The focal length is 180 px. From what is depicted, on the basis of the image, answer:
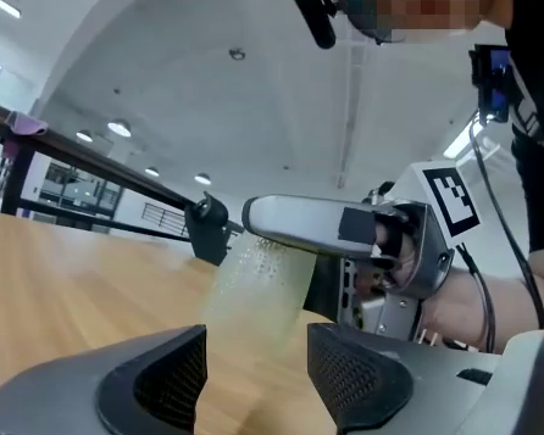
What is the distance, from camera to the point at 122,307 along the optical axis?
0.192m

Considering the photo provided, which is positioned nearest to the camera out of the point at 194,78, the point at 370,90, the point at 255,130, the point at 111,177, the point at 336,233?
the point at 336,233

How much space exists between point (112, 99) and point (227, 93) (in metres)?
3.148

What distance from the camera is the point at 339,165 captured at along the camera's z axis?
4.405 meters

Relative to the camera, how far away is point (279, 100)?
3.072 metres

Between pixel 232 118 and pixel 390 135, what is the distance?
315.5cm

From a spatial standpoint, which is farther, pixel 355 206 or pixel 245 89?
pixel 245 89

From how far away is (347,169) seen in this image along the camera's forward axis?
4.327 meters

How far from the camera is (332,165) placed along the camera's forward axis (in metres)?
4.511

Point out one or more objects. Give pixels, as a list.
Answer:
- cup (253, 293)

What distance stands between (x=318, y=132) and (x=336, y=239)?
400.6 cm

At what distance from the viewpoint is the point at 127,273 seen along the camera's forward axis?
0.990 ft

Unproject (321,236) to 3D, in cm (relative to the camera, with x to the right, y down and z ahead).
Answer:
(2.7, 1.0, 9.9)

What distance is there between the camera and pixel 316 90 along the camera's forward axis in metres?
2.662

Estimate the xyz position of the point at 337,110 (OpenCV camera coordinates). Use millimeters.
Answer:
(1124, -1837, 2897)

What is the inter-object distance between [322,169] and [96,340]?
5.173m

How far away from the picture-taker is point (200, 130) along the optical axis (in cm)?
441.9

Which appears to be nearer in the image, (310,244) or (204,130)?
(310,244)
